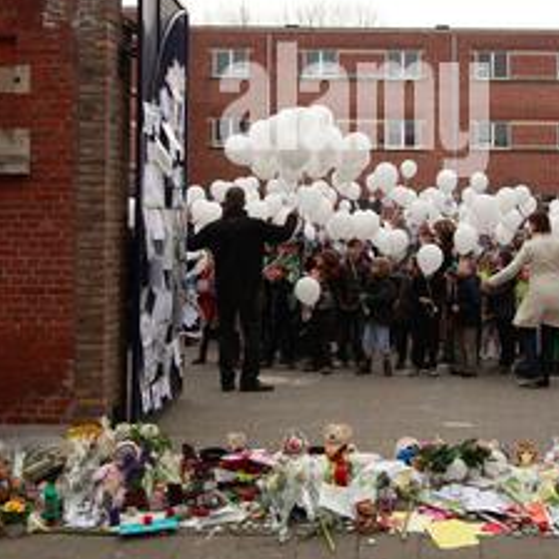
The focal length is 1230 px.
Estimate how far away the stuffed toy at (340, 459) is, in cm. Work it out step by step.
Endpoints: (335, 423), (343, 486)
True size: about 38.4 cm
Apparent size = sqrt((343 - 335)^2 + (486 - 423)^2) = 64 px
Distance from the camera = focal length * true size / apparent size = 1230 * 38.4 / 64 = 738.0 cm
